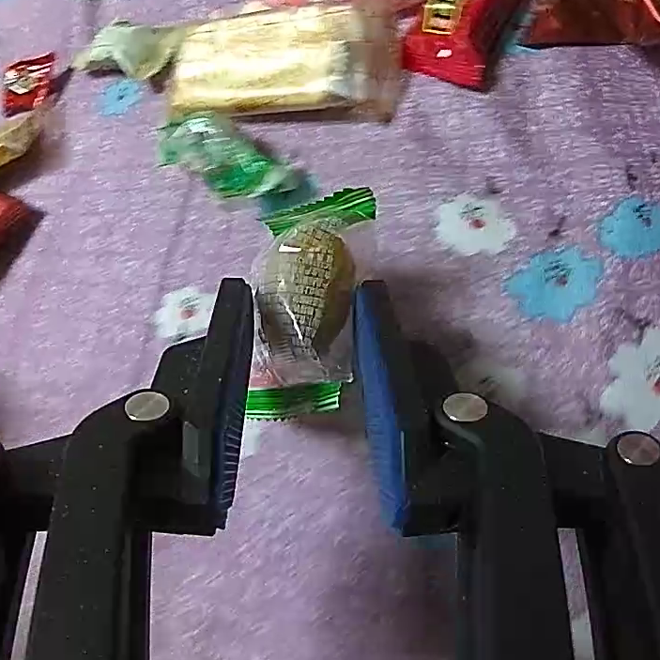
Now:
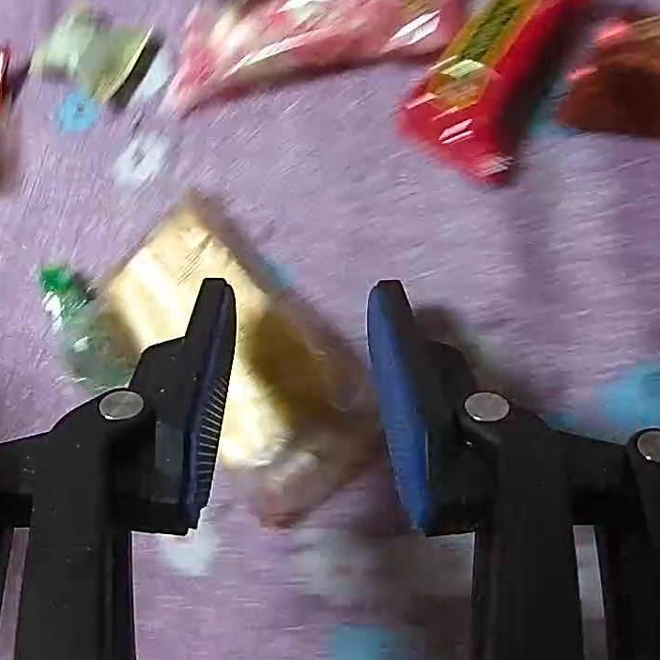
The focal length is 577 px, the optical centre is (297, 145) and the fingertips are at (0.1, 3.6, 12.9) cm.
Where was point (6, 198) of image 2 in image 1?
[52, 174]
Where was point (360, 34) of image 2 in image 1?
out of view
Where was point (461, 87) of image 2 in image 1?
[442, 20]
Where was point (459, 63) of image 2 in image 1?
[439, 3]
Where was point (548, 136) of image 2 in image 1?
[518, 54]
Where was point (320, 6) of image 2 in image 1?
out of view
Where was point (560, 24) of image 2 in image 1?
out of view
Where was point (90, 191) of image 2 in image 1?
[133, 156]
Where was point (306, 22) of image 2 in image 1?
out of view
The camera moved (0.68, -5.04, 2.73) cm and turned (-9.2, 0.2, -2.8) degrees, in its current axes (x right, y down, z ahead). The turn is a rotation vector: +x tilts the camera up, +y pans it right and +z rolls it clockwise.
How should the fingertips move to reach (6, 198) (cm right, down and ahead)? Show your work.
In image 1: (52, 174)
Lens distortion: large, but it mostly cancels out here
Corrected for the turn = (52, 174) rotated by (9.2, -0.2, 2.8) degrees = (49, 69)
Parallax in y = 69 - 198 = -129 px
Pixels from centre = 69 - 145 = -76 px
Depth = (focal length × move down - pixels from centre × move ahead) / parallax = (577 × (-5.04) - (-76) × 2.73) / (-129) = (-2908.08 - (-207.48)) / (-129) = -2700.6 / (-129) = 20.9 cm
Right of the camera ≈ -11.6 cm
Down from the camera ≈ 2.1 cm
From the fingertips = (right, down, depth) - fingertips = (-11.6, 2.1, 20.9) - (0.1, 3.6, 12.9) = (-11.7, -1.5, 8.0) cm
If I closed now, would that point be between the fingertips? no
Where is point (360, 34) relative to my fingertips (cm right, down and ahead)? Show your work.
In image 1: out of view, so can't triangulate
Estimated depth ≈ 16.2 cm
Right of the camera = (x - centre x) × depth / focal length = (360 - 297) × 16.2 / 577 = 1.8 cm
Down from the camera = (y - centre y) × depth / focal length = (34 - 145) × 16.2 / 577 = -3.1 cm
From the fingertips = (right, down, depth) - fingertips = (1.8, -3.1, 16.2) - (0.1, 3.6, 12.9) = (1.7, -6.7, 3.3) cm
If I closed now, would that point be between the fingertips? no
